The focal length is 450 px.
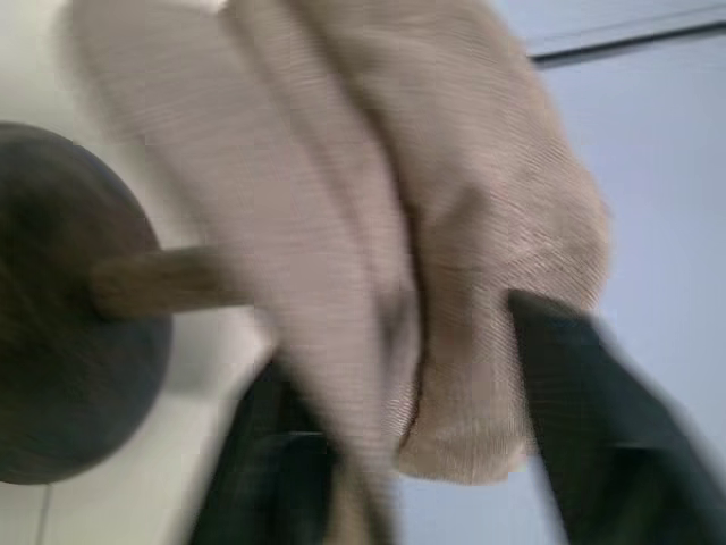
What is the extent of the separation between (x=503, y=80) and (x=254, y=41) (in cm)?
6.1

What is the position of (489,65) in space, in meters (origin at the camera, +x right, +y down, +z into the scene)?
(0.033, -0.052, 0.112)

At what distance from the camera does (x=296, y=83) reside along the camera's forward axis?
100 mm

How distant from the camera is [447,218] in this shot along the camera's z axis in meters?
0.10

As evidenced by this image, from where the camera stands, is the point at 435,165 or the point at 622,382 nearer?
the point at 622,382

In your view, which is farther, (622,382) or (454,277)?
(454,277)

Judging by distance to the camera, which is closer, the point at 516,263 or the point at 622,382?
the point at 622,382

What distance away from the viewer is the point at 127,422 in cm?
20.5

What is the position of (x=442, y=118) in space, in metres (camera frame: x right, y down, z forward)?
(0.020, -0.036, 0.105)

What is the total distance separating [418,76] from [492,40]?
0.081 ft

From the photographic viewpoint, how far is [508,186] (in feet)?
0.35

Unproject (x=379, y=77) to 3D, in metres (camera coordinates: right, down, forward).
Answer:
(0.005, -0.046, 0.105)

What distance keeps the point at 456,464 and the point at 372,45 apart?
0.366 ft

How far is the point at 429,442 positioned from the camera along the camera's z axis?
121mm

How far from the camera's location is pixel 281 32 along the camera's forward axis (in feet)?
0.34

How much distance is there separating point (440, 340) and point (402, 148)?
0.05 m

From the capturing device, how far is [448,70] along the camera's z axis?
0.11 meters

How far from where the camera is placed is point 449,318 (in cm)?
10.9

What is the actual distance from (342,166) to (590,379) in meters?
0.06

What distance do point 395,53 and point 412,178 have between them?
31 mm

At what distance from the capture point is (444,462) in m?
0.12
